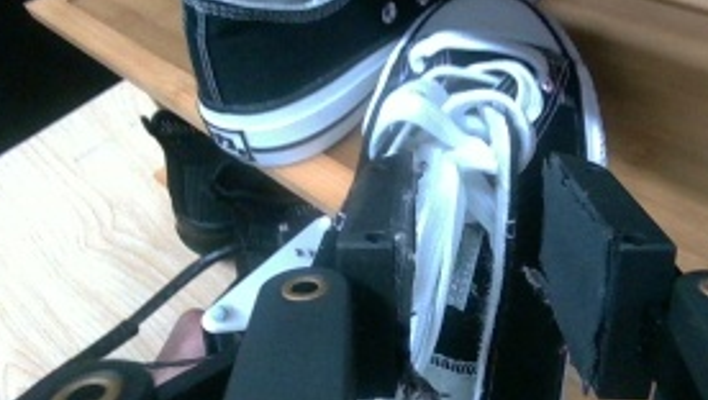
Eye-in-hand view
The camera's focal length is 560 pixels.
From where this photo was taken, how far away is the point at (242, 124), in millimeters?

234

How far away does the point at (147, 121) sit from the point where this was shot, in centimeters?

38.7

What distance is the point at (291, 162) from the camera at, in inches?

9.8

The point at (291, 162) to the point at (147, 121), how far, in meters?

0.180

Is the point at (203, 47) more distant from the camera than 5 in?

Yes.

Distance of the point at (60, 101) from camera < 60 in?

Yes.

